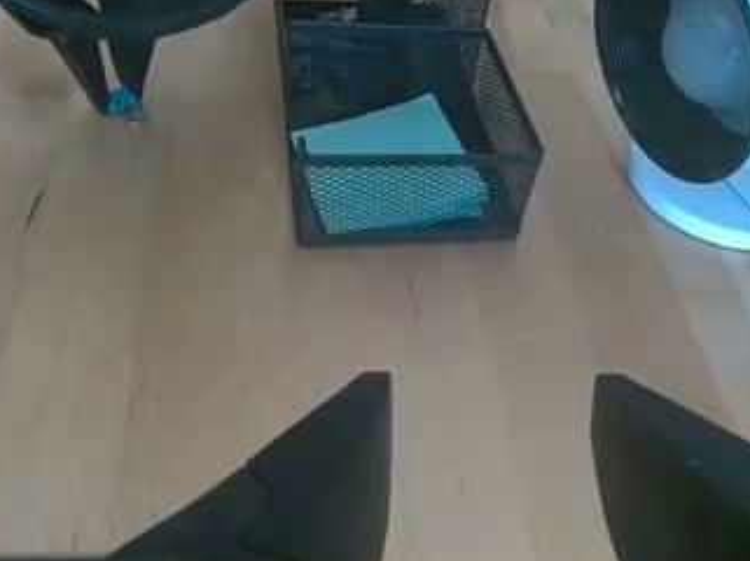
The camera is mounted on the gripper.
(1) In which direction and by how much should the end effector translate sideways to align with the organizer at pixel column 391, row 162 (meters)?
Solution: Centering the tool tip on the organizer at pixel column 391, row 162 calls for a sideways translation of 0.023 meters left.
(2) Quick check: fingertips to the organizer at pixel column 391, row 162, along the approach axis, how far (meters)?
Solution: Projected onto the approach axis, the distance from the fingertips to the organizer at pixel column 391, row 162 comes to 0.215 meters.
